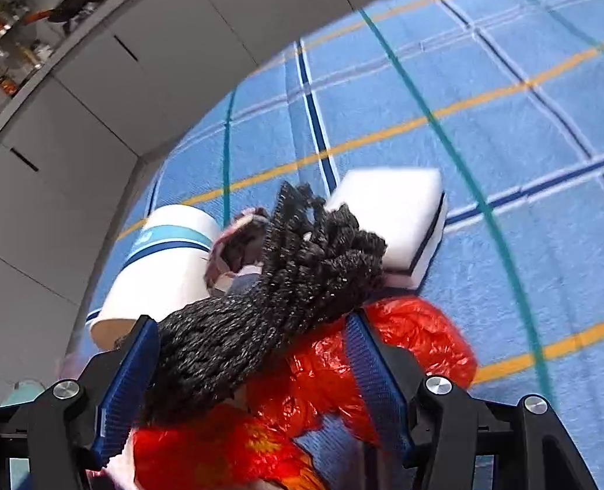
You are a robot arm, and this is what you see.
* **distance from point (425, 4) to point (0, 243) (cm):** 137.2
* **point (112, 332) observed depth (cm):** 15.1
* **depth reading for point (0, 243) (cm):** 94.4
* **camera proximity point (482, 440) vs point (147, 469):** point (482, 440)
* **nearest to cam (point (425, 4)|point (80, 172)):** point (425, 4)
* **point (112, 332) to point (145, 121) straight line (cm):** 160.9
